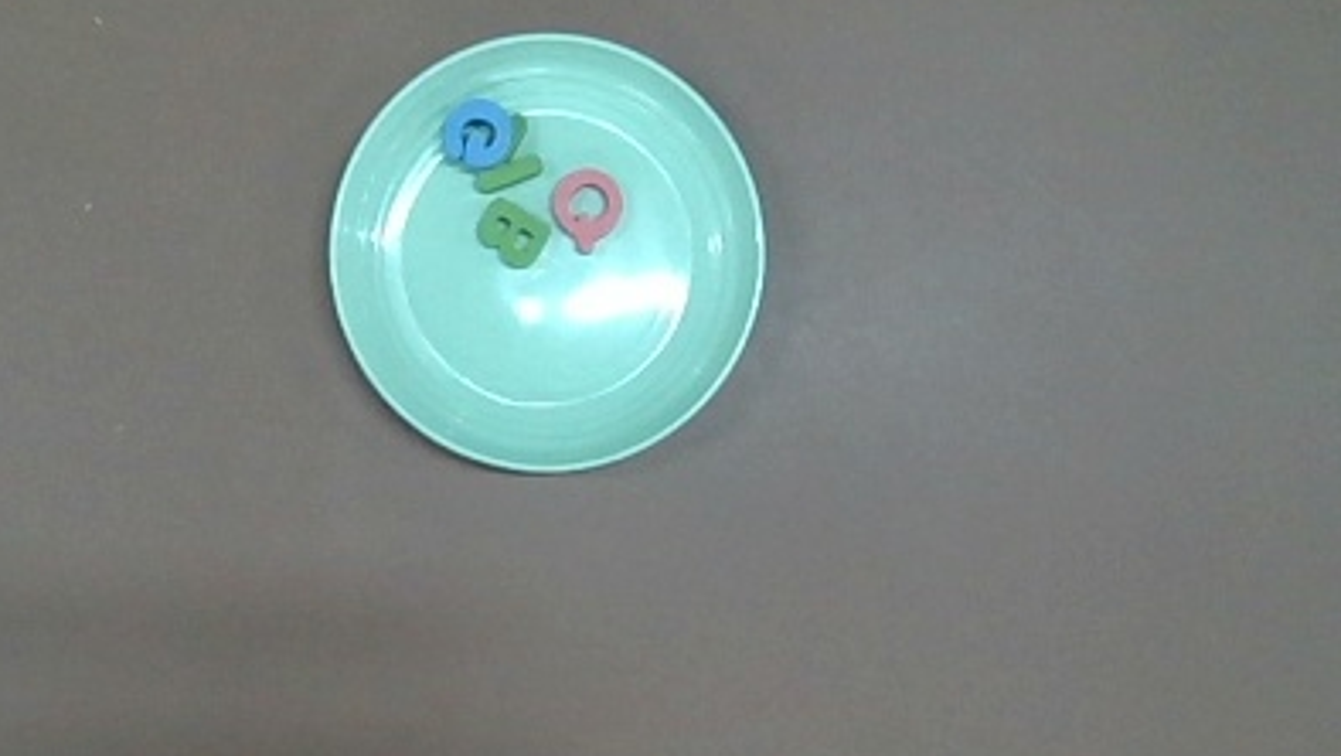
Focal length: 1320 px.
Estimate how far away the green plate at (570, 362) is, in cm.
60.2
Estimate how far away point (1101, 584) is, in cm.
63.3
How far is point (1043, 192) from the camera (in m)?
0.621
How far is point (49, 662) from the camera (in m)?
0.636
